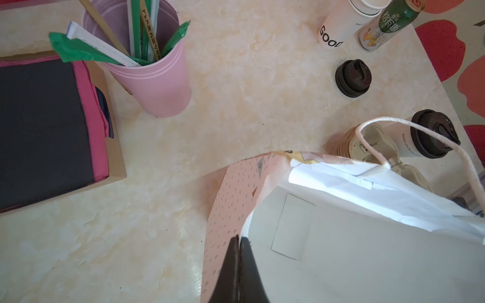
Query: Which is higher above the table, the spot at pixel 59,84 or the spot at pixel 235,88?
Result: the spot at pixel 59,84
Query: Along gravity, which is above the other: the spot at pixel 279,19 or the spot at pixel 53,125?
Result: the spot at pixel 53,125
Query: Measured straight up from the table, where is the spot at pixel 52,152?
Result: around 1.7 inches
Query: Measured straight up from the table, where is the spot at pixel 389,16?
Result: around 3.3 inches
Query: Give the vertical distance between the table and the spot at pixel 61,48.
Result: around 8.0 inches
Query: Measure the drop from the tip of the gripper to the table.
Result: around 9.8 inches
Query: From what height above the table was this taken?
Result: around 13.8 inches
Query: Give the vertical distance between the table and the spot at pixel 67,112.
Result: around 1.7 inches
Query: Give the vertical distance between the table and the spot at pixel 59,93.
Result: around 1.7 inches
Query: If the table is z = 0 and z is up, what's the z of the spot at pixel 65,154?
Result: around 1.7 inches
